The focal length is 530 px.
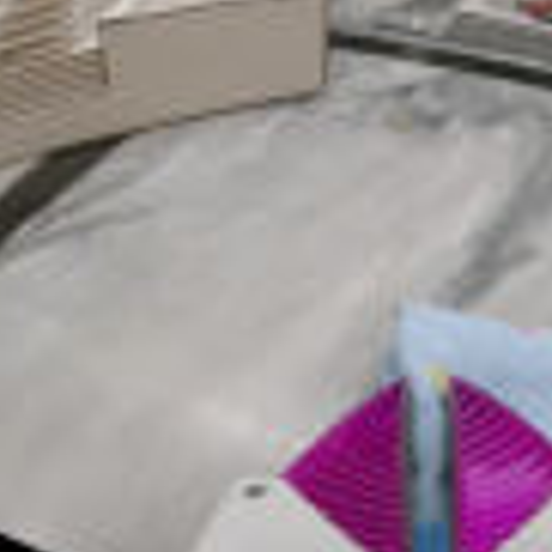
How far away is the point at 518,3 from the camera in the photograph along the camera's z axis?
0.534m

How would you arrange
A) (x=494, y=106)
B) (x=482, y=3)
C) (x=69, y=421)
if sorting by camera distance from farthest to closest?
(x=482, y=3) → (x=494, y=106) → (x=69, y=421)

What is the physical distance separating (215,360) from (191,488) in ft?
0.200

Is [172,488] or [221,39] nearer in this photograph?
[172,488]

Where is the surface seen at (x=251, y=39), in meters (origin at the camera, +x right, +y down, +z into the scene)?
(-0.023, -0.165, 0.352)

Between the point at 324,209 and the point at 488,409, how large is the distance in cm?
18.8

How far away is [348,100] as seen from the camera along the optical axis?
1.299 ft

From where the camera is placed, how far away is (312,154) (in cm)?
34.1

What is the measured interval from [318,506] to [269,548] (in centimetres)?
1.6

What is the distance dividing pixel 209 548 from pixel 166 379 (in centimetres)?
14.1

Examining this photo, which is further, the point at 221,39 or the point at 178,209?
the point at 221,39

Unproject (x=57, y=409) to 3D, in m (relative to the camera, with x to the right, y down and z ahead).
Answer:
(-0.099, 0.061, 0.215)

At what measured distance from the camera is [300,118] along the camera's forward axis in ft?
1.239

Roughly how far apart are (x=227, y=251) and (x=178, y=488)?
131 mm

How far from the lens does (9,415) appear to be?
0.212m

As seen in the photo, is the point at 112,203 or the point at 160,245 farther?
the point at 112,203

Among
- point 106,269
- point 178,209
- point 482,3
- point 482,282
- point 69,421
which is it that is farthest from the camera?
point 482,3

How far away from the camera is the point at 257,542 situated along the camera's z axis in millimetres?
90

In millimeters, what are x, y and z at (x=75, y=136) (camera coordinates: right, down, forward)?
(-151, -93, 360)

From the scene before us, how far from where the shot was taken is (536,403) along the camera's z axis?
17.9cm

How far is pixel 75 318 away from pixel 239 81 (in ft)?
0.702

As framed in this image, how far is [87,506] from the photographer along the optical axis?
0.600 feet

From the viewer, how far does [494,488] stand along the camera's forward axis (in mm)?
99
